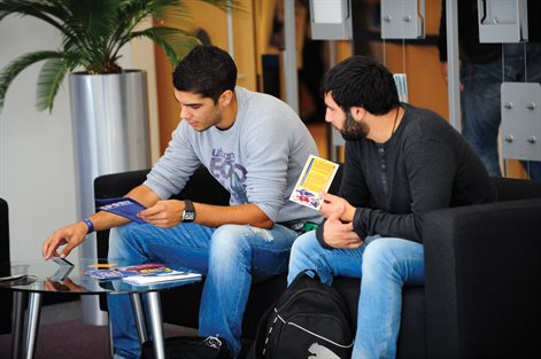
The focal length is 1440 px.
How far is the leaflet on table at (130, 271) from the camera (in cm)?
483.0
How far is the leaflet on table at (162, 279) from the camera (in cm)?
462.5
